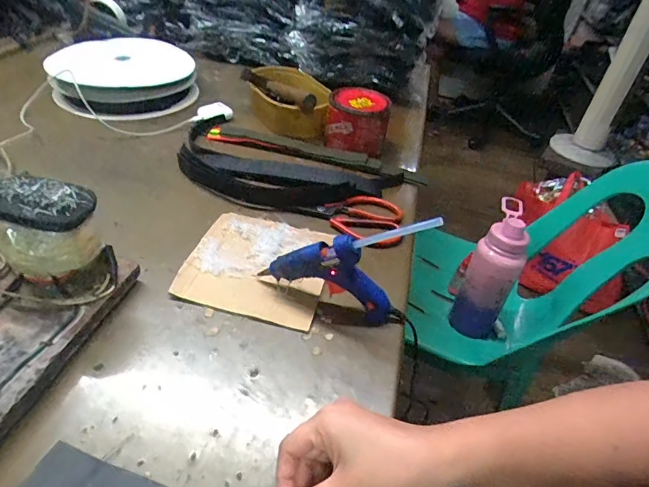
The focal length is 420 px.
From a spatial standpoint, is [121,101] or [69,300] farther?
[121,101]

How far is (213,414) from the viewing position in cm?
36.0

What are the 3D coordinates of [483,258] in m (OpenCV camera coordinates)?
(0.299, 0.029, 0.791)

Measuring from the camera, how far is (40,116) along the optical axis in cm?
72.2

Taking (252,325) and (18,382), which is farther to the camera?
(252,325)

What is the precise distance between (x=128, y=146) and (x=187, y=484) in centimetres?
54.0

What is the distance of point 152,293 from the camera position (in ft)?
1.502

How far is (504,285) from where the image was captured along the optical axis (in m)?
0.775

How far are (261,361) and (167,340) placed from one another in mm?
96

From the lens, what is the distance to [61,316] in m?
0.388

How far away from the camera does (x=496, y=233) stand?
777 millimetres

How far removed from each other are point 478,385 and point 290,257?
0.670 metres

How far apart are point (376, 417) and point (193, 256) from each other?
0.289 m

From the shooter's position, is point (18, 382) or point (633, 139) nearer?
point (18, 382)

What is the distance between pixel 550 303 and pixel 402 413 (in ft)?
1.773

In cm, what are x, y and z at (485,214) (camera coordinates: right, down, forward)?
(83.7, -15.0, 219.2)

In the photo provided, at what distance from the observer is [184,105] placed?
81.0 centimetres

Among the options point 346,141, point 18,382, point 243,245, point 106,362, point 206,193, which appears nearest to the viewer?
point 18,382

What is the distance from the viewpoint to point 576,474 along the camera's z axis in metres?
0.290

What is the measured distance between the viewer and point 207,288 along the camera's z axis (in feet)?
1.521

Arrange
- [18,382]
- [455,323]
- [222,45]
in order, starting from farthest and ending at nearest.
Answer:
[222,45] > [455,323] > [18,382]

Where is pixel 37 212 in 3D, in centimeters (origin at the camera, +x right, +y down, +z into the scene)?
(-23.7, -2.5, 34.9)

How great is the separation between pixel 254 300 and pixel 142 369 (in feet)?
0.416
